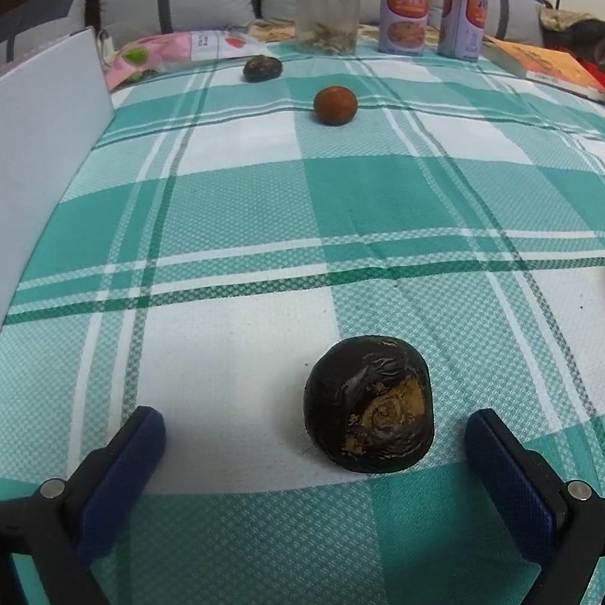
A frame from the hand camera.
**If the dark shrivelled fruit @ x=367, y=403 started tipping sideways toward the book, which side of the dark shrivelled fruit @ x=367, y=403, right or left as the camera sees it, would need a brace? Answer in JSON.**
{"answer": "right"}

**Would a gripper moving from the dark shrivelled fruit @ x=367, y=403 to the book need to go leftward in the frame? Answer in JSON.**
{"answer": "no"}

**A time-of-flight sensor at the camera times light round trips. Which gives the longer round trip: the dark shrivelled fruit @ x=367, y=403 or the book? Answer in JSON.**
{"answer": "the book"}

**Sorting objects by depth in ascending order, with depth measured from the camera, which comes last, the book or the small orange-brown fruit @ x=336, y=106? Answer in JSON.**
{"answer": "the book"}

